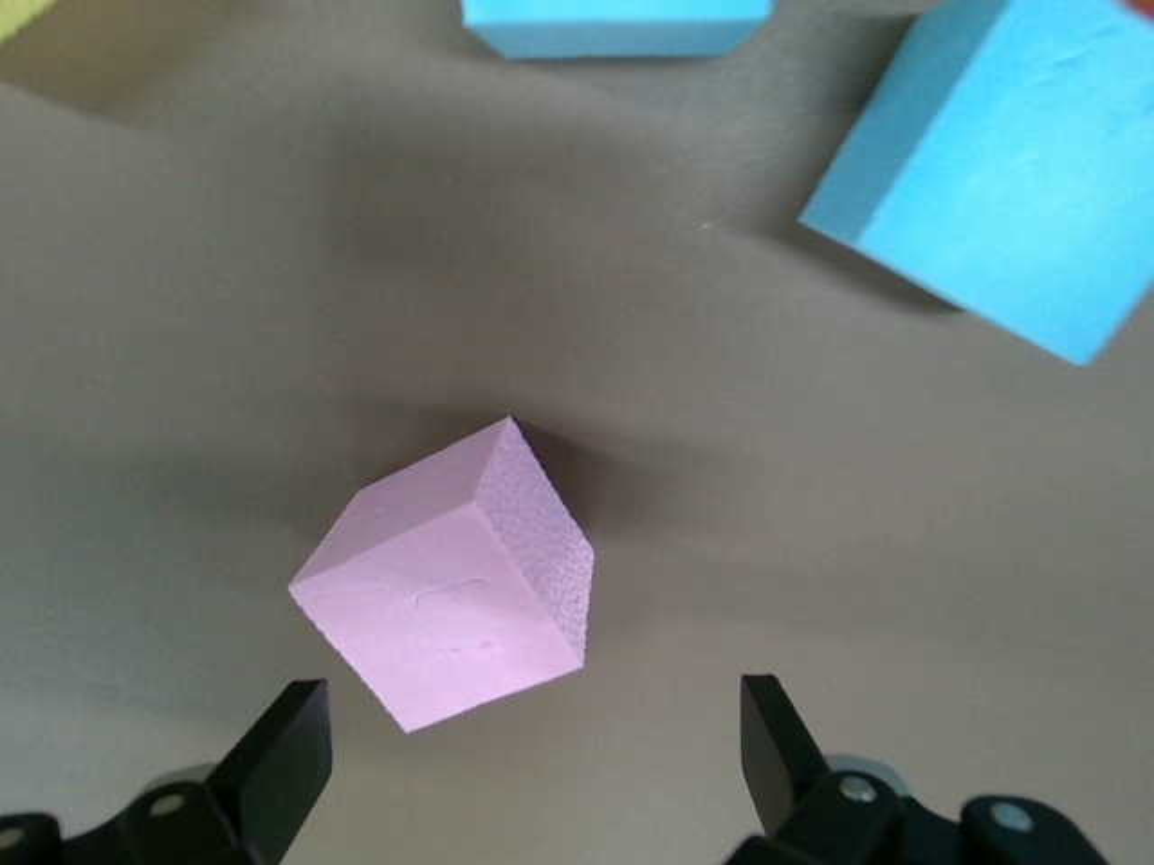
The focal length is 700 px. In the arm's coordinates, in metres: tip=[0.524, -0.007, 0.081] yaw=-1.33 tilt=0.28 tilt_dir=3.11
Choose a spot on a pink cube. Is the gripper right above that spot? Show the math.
Pink cube: pixel (446, 584)
Spot straight below the gripper: (547, 621)
Error right in the image ≈ -0.026 m
Error up in the image ≈ 0.012 m
Image right, in the arm's axes = (cos(yaw), sin(yaw)) = (cos(-1.33), sin(-1.33)) = (0.238, -0.971)
Image up, in the arm's axes = (-sin(yaw), cos(yaw)) = (0.971, 0.238)
Move = error right × image right + error up × image up = -0.026 × (0.238, -0.971) + 0.012 × (0.971, 0.238) = (0.005, 0.028) m
New position = tip + move = (0.524, -0.007) + (0.005, 0.028) = (0.529, 0.021) m
Distance to move = √(0.005² + 0.028²) = 0.028 m
Lined up (within 0.02 m)? 0.028 ≥ 0.02, so no
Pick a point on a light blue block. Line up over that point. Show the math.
Light blue block: pixel (992, 175)
Spot straight below the gripper: (547, 621)
Error right in the image ≈ 0.095 m
Error up in the image ≈ 0.113 m
Image right, in the arm's axes = (cos(yaw), sin(yaw)) = (cos(-1.33), sin(-1.33)) = (0.238, -0.971)
Image up, in the arm's axes = (-sin(yaw), cos(yaw)) = (0.971, 0.238)
Move = error right × image right + error up × image up = 0.095 × (0.238, -0.971) + 0.113 × (0.971, 0.238) = (0.132, -0.065) m
New position = tip + move = (0.524, -0.007) + (0.132, -0.065) = (0.656, -0.072) m
Distance to move = √(0.132² + (-0.065)²) = 0.147 m
Already lined up (within 0.02 m)? 0.147 ≥ 0.02, so no
